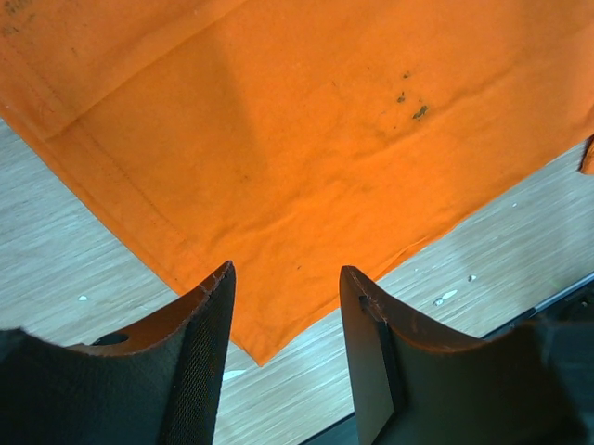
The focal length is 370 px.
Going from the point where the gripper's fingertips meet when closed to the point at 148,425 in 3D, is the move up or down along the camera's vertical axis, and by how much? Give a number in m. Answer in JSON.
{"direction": "down", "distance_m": 0.017}

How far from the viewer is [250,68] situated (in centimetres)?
20.5

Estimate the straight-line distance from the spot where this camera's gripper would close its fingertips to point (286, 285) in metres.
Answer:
0.135

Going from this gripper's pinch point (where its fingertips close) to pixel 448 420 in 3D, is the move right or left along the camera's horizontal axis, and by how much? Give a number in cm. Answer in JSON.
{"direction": "right", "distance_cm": 2.6}

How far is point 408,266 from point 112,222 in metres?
0.237

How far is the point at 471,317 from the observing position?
0.391 meters

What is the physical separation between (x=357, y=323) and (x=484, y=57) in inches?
9.34

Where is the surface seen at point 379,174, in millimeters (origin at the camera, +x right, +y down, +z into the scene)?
(59, -36, 267)

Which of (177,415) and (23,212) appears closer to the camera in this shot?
(177,415)

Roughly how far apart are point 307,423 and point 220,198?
26.6 centimetres

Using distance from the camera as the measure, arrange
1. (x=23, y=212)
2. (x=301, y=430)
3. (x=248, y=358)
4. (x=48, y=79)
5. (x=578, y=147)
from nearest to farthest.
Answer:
(x=48, y=79), (x=23, y=212), (x=248, y=358), (x=578, y=147), (x=301, y=430)

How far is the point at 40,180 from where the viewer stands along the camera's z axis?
0.639 ft

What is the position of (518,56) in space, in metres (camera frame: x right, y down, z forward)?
(0.161, -0.123, 0.264)

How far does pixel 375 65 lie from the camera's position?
230 mm

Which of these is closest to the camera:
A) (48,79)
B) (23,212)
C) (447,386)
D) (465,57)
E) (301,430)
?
(447,386)

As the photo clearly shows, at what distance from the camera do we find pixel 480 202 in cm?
31.6

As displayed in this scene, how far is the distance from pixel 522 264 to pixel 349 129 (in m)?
0.269

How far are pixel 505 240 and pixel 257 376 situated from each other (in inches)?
10.58

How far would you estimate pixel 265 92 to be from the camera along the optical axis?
8.43 inches

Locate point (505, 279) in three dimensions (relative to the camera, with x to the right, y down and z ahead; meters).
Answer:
(0.220, 0.058, 0.383)

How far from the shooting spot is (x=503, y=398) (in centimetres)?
4.1

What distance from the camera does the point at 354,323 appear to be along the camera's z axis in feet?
0.367

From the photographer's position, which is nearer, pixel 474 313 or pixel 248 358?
pixel 248 358

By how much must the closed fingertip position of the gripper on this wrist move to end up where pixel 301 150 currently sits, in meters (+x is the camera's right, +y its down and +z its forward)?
(0.005, -0.066, 0.089)

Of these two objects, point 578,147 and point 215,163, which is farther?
point 578,147

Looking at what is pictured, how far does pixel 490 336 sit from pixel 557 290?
3.97 inches

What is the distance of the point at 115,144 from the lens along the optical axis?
0.199m
